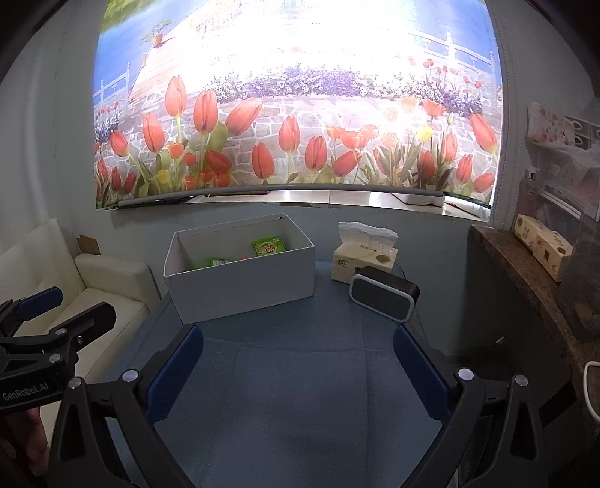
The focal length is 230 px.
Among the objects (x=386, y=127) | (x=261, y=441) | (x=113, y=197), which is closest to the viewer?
(x=261, y=441)

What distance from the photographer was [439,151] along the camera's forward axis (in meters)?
0.515

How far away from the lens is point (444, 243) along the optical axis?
0.624 meters

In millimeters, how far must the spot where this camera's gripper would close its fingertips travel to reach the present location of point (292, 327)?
301

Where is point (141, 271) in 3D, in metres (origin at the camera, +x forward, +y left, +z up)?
(0.822, 0.658, -0.051)

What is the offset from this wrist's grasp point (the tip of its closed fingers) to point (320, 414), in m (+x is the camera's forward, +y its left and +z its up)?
(0.136, -0.033, -0.178)

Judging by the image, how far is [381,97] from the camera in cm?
45.7

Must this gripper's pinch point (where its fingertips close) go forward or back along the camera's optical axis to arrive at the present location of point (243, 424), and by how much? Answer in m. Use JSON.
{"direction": "forward", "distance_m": 0.121}

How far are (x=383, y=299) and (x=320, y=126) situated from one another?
444 millimetres

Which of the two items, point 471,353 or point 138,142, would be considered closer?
point 138,142

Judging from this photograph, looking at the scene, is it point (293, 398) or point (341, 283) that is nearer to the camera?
point (293, 398)

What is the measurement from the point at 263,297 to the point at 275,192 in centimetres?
41.4

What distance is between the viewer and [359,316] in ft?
1.420

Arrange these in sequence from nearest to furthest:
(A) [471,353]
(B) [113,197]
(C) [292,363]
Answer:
(C) [292,363], (B) [113,197], (A) [471,353]

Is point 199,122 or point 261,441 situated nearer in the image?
point 261,441

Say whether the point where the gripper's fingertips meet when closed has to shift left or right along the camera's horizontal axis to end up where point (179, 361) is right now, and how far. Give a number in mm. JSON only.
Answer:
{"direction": "left", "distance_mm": 50}

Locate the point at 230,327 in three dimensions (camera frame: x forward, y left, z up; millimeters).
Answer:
(412, 125, -129)

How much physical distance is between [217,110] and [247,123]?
0.321 ft

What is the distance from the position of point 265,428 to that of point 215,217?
628 mm

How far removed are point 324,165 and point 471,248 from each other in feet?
1.816

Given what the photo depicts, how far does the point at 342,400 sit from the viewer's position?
0.929 feet

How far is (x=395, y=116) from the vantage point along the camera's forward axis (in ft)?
1.576

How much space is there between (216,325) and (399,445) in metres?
0.377

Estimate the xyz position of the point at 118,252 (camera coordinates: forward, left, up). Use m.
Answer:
(0.869, 0.854, 0.036)

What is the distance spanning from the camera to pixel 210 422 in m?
0.247

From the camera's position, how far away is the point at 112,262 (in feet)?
2.755

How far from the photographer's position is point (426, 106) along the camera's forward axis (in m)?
0.447
